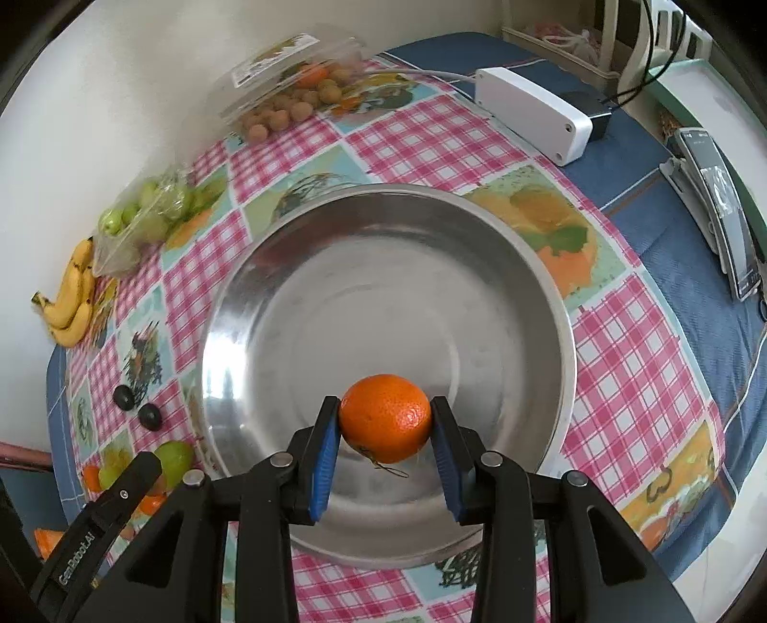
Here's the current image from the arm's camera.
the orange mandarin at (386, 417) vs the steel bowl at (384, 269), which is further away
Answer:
steel bowl
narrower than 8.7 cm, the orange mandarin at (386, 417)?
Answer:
Yes
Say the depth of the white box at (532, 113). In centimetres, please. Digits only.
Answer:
17.1
